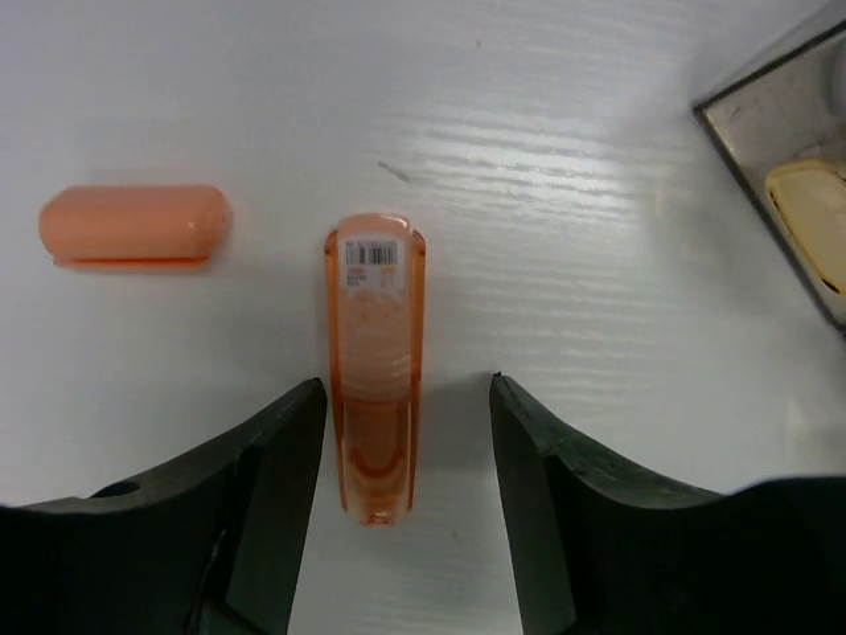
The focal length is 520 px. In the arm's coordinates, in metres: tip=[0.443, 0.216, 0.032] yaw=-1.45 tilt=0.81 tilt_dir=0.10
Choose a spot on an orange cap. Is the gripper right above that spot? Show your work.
Orange cap: at (95, 225)
Where the gripper would land: (407, 388)
Error right in the image ≈ -0.074 m
Error up in the image ≈ 0.044 m
Image right, in the arm's axes = (cos(yaw), sin(yaw)) = (cos(-1.45), sin(-1.45)) = (0.121, -0.993)
Image up, in the arm's axes = (-sin(yaw), cos(yaw)) = (0.993, 0.121)
Move = error right × image right + error up × image up = -0.074 × (0.121, -0.993) + 0.044 × (0.993, 0.121) = (0.035, 0.079) m
New position = tip + move = (0.443, 0.216) + (0.035, 0.079) = (0.478, 0.295) m
Distance to move = √(0.035² + 0.079²) = 0.086 m
Lined up (within 0.02 m)? 0.086 ≥ 0.02, so no
